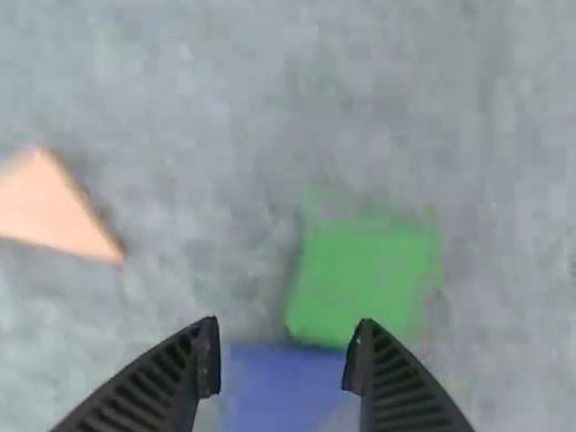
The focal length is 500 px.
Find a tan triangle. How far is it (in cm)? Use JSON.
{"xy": [32, 204], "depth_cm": 13.2}
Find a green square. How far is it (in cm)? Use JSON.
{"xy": [364, 280], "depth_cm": 14.1}
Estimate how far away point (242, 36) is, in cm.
13.8
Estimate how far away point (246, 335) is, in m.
0.15
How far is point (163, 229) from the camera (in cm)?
14.3
